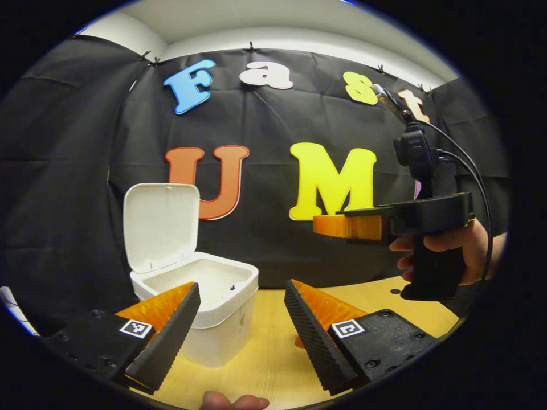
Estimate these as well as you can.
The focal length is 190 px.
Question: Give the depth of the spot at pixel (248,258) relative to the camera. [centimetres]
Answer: 60.8

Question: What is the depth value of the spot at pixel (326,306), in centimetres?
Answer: 9.7

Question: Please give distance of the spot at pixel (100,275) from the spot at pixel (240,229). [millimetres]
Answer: 615

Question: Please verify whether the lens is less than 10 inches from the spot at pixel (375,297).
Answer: No

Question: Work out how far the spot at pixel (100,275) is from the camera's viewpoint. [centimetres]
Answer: 40.9

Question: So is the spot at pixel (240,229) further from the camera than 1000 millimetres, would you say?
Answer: No

